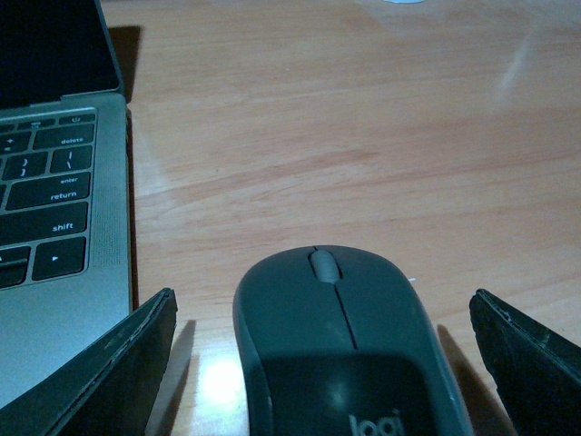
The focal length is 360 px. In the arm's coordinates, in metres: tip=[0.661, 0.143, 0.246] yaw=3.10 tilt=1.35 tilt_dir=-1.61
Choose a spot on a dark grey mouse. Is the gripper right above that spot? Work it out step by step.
Dark grey mouse: pixel (340, 350)
Spot straight below the gripper: (319, 303)
Error right in the picture: about 0.005 m
Error up in the picture: about -0.016 m
Picture right, in the arm's axes = (cos(yaw), sin(yaw)) = (cos(3.10), sin(3.10)) = (-0.999, 0.042)
Picture up, in the arm's axes = (-sin(yaw), cos(yaw)) = (-0.042, -0.999)
Move = error right * picture right + error up * picture up = 0.005 * (-0.999, 0.042) + (-0.016) * (-0.042, -0.999) = (-0.004, 0.016) m
Target = tip + move = (0.661, 0.143) + (-0.004, 0.016) = (0.657, 0.159) m
Distance to move = sqrt((-0.004)^2 + 0.016^2) = 0.016 m
Lined up (within 0.02 m)? 0.016 < 0.02, so yes
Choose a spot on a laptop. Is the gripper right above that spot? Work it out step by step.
Laptop: pixel (44, 226)
Spot straight below the gripper: (319, 303)
Error right in the picture: about -0.106 m
Error up in the picture: about 0.045 m
Picture right, in the arm's axes = (cos(yaw), sin(yaw)) = (cos(3.10), sin(3.10)) = (-0.999, 0.042)
Picture up, in the arm's axes = (-sin(yaw), cos(yaw)) = (-0.042, -0.999)
Move = error right * picture right + error up * picture up = -0.106 * (-0.999, 0.042) + 0.045 * (-0.042, -0.999) = (0.104, -0.049) m
Target = tip + move = (0.661, 0.143) + (0.104, -0.049) = (0.765, 0.094) m
Distance to move = sqrt(0.104^2 + (-0.049)^2) = 0.115 m
Lined up (within 0.02 m)? 0.115 >= 0.02, so no
